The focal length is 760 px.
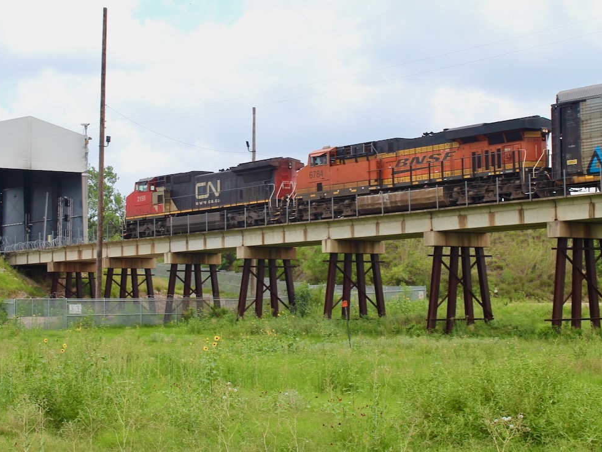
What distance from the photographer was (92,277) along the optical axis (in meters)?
55.6

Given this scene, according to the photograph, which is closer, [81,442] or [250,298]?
[81,442]

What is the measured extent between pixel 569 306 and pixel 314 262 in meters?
29.3

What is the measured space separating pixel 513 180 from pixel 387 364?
39.2 feet

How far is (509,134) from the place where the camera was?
29739 millimetres

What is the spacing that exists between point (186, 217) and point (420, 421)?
32055 mm

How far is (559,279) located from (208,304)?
73.5ft

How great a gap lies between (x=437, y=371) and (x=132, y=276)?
37665 millimetres

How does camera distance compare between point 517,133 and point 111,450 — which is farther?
point 517,133

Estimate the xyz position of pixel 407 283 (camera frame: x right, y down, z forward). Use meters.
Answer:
(9.79, 5.27, 69.93)

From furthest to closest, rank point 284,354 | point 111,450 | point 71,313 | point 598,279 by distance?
point 598,279, point 71,313, point 284,354, point 111,450

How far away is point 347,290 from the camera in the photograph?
36.0 meters

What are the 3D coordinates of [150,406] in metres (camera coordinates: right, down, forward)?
(-2.97, 3.56, 14.84)

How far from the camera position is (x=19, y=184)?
63210 millimetres

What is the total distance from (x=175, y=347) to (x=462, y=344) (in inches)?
364

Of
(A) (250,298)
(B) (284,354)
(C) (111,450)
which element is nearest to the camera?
(C) (111,450)

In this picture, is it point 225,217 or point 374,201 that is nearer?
point 374,201

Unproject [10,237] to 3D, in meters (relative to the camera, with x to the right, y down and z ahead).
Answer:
(-24.90, 0.97, 63.73)

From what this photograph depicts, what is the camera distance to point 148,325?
133 feet

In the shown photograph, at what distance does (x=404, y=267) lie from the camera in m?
70.3

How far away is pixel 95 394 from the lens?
567 inches

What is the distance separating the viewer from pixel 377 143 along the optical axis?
34.7 meters

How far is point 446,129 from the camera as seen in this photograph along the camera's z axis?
32014mm
